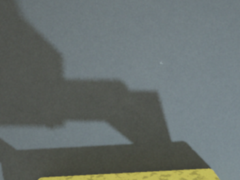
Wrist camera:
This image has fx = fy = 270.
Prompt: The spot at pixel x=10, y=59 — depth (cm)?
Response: 14.4 centimeters from the camera.

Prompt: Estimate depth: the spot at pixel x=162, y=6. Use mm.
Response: Roughly 138 millimeters.

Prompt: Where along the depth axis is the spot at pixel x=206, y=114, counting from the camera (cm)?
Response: The spot at pixel x=206, y=114 sits about 14.3 centimeters away.

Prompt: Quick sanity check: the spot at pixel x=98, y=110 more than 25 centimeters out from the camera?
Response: no

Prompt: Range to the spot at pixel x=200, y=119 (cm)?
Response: Approximately 14.4 centimeters.

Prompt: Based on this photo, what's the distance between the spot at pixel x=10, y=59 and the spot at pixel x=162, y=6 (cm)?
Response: Close to 8.0 centimeters.

